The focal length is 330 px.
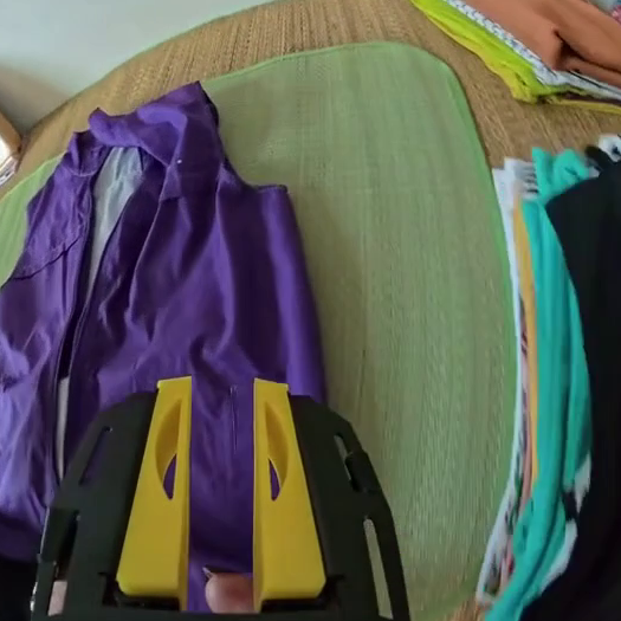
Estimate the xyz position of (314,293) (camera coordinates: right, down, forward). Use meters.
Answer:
(0.003, -0.014, 0.286)

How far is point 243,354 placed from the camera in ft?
0.869

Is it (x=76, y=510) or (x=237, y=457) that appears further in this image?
(x=237, y=457)

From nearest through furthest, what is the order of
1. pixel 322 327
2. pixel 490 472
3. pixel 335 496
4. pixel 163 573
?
pixel 163 573 < pixel 335 496 < pixel 490 472 < pixel 322 327

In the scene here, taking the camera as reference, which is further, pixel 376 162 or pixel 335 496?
pixel 376 162

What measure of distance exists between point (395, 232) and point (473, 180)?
9.6 cm

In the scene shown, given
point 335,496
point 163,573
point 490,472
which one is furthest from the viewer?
point 490,472

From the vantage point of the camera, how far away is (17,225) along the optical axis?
0.520 meters

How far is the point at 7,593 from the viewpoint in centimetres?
20.2

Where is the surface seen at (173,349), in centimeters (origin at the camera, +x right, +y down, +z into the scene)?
(-12.7, 3.3, 28.8)

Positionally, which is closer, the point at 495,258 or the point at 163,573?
the point at 163,573

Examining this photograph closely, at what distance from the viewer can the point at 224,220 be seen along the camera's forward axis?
0.302 meters

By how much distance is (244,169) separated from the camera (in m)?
0.360

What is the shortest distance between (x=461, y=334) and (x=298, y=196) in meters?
0.194

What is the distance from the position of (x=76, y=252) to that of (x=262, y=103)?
1.067ft

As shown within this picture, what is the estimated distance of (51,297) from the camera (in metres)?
0.381

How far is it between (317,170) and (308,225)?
6.7 cm

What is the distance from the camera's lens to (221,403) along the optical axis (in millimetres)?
258

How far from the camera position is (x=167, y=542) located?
52 mm

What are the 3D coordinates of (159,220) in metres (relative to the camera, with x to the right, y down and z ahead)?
(-0.156, -0.103, 0.330)

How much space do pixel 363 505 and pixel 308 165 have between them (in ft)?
1.091

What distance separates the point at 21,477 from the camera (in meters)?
0.267

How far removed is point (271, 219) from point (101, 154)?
39.3 cm
